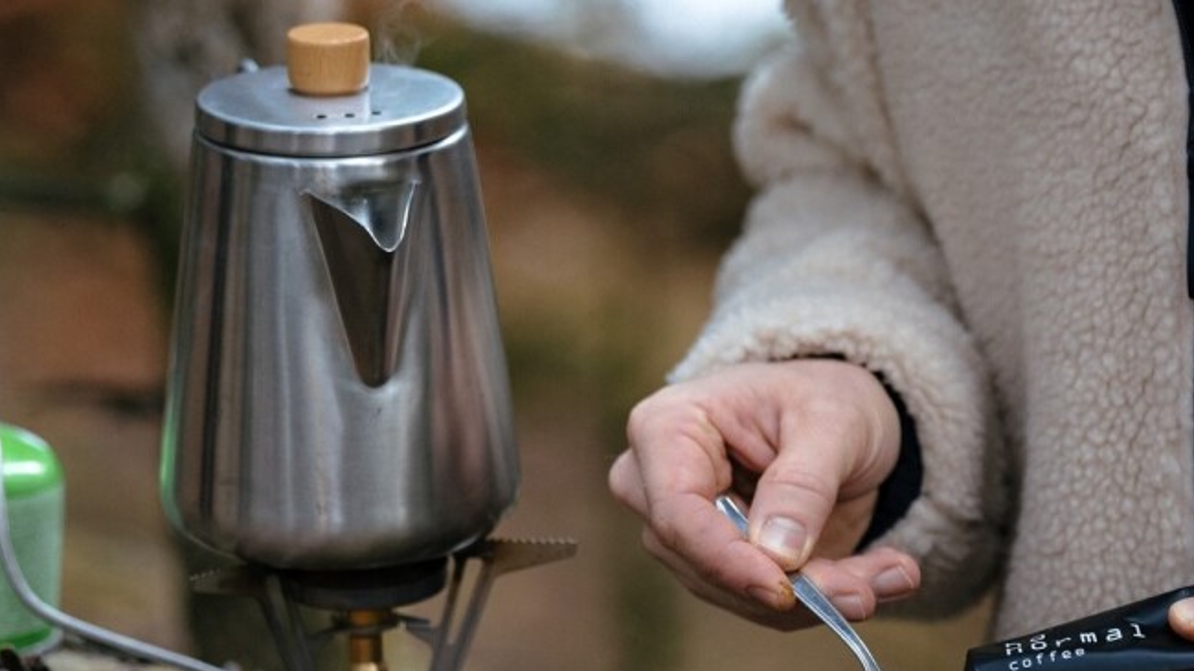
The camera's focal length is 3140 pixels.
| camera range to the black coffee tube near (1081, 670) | 982 millimeters. |
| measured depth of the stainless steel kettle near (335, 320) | 1060 millimeters. |
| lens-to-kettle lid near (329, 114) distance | 1054 millimeters. |
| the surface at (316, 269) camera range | 1054 millimeters. |
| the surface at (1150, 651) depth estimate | 982 millimeters. |
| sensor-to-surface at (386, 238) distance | 1055 millimeters. |
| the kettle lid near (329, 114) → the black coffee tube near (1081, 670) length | 316 millimeters. |
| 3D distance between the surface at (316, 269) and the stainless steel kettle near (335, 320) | 19 millimeters. |
